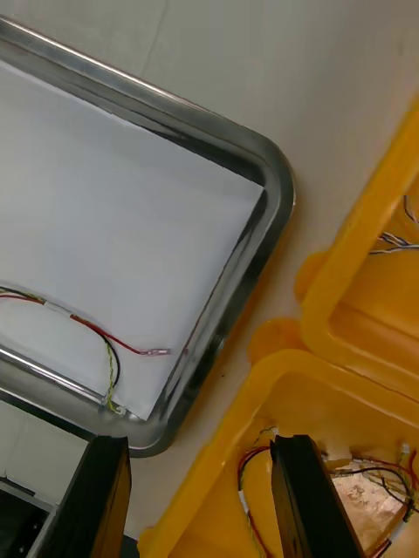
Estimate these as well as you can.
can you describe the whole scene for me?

a shiny metal tray lined with a white sheet sits on a pale surface, with a bundle of red, black and yellow-green wires lying in it. to the right are two yellow-orange plastic bins with more wires inside. two dark gripper fingers poke in from the bottom edge.

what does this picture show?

it's a robot gripper's view of a metal tray with a wire harness in it, next to yellow-orange bins holding more wires.

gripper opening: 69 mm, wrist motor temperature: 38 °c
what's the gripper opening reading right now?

the gripper opening reads 69 mm.

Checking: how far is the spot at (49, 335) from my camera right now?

284 millimeters

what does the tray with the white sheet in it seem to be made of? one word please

metal

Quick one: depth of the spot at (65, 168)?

244 millimeters

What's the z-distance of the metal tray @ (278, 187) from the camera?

204 millimeters

